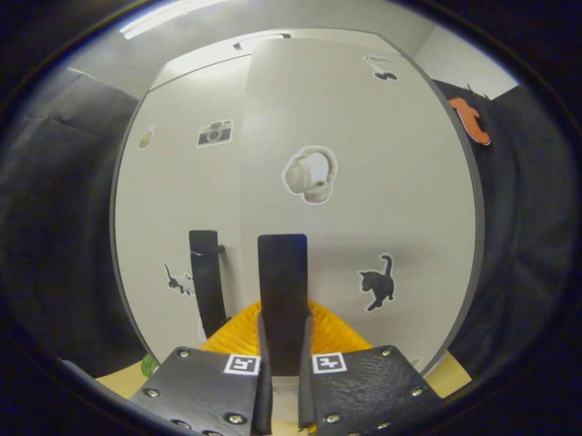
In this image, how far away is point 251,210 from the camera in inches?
6.87

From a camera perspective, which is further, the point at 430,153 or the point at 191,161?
the point at 191,161

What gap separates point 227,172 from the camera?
18.7cm

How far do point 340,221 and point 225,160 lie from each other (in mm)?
137

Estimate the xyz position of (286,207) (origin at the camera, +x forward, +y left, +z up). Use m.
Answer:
(0.168, 0.004, 0.010)

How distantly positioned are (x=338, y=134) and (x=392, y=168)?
62 millimetres

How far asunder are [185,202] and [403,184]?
0.227 m

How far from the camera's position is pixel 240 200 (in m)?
0.178

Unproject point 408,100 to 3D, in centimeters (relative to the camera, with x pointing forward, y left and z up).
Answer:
(15.4, -13.7, 15.5)

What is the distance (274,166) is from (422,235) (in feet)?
0.514

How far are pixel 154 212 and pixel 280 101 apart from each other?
21.2 centimetres

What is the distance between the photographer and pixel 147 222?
0.666 ft

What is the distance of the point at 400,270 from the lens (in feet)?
0.498

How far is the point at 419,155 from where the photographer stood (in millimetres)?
152

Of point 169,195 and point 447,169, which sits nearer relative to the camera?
point 447,169

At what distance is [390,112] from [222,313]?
28.3 cm

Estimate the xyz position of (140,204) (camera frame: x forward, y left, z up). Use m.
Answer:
(0.205, 0.204, 0.022)

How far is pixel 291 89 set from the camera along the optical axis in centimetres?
17.3

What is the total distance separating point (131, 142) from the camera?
0.690 feet

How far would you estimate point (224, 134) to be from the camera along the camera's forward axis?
193 millimetres

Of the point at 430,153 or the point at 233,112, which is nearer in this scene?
the point at 430,153
